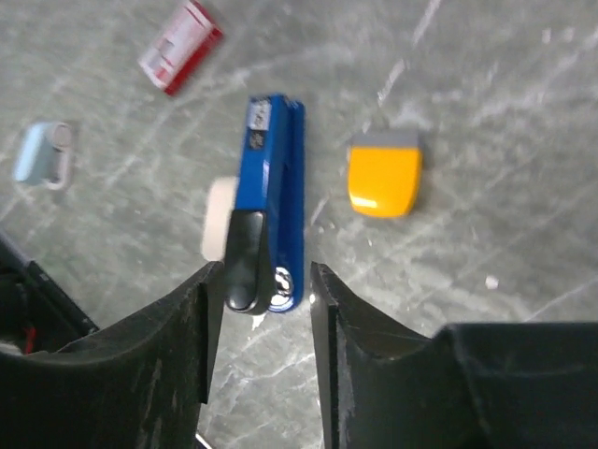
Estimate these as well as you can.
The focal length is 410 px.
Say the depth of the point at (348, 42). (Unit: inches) 11.2 in
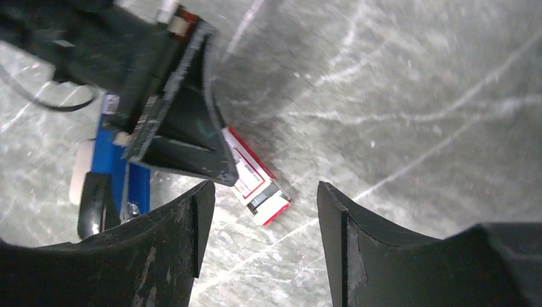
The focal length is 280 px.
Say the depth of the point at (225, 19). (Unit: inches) 10.5 in
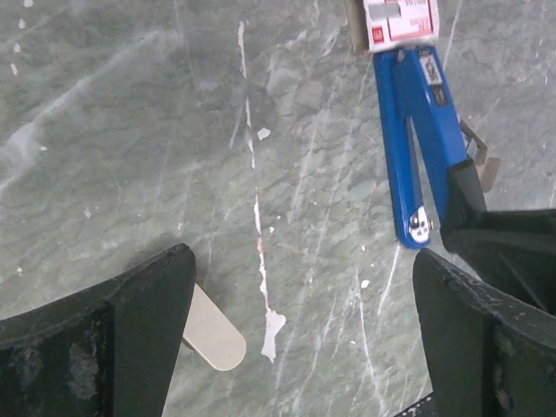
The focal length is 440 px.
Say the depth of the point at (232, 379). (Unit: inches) 11.1 in
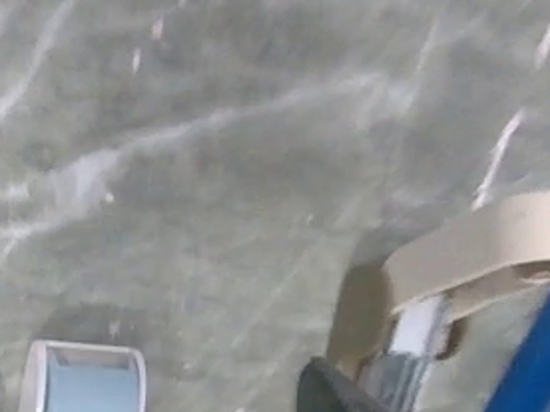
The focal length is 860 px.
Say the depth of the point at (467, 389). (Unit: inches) 10.9 in
